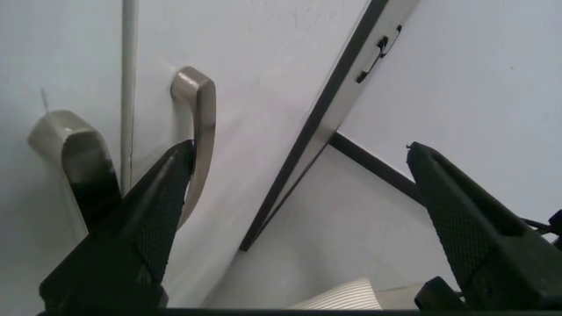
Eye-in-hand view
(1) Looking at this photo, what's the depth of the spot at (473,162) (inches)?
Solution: 37.7 in.
